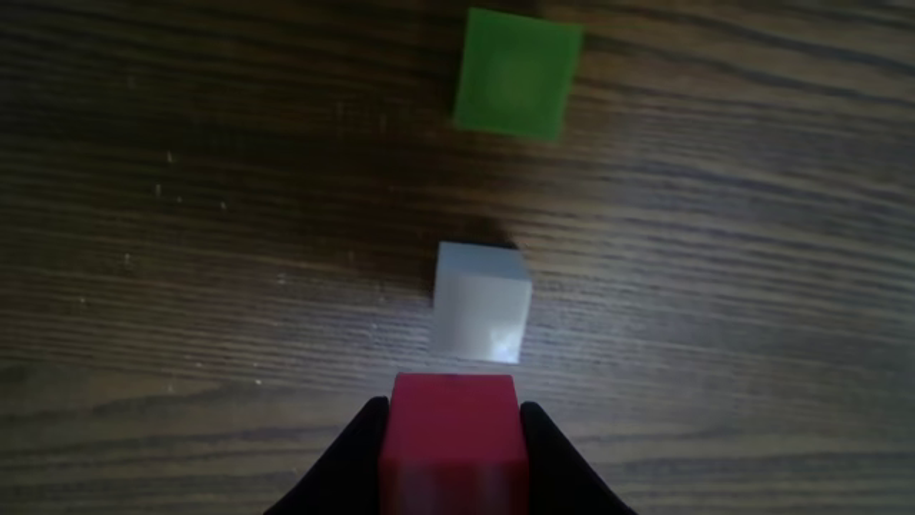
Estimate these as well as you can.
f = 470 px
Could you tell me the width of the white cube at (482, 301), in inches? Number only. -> 1.0
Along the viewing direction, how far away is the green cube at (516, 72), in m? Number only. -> 0.105
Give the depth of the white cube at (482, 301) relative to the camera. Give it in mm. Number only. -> 124
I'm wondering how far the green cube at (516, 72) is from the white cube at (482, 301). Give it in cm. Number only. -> 5.7
